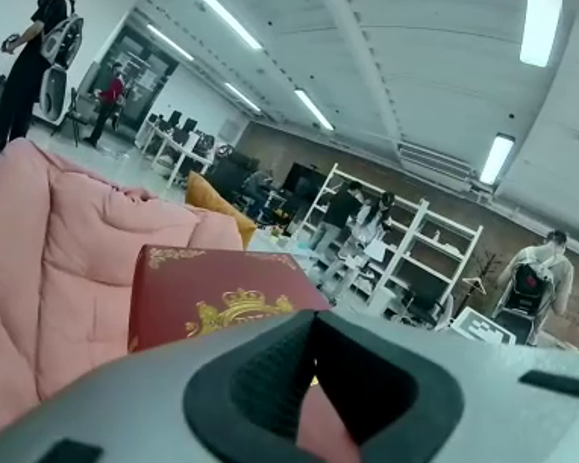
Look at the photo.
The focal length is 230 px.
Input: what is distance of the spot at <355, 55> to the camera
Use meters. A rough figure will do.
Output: Approx. 2.03 m
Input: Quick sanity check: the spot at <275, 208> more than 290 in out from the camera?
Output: No
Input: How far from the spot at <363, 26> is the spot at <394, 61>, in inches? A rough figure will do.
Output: Approx. 21 in
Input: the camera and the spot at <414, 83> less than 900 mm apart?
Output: No
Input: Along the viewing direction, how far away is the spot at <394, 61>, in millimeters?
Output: Approx. 1966 mm
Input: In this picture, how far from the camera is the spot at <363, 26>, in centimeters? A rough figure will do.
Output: Approx. 172 cm
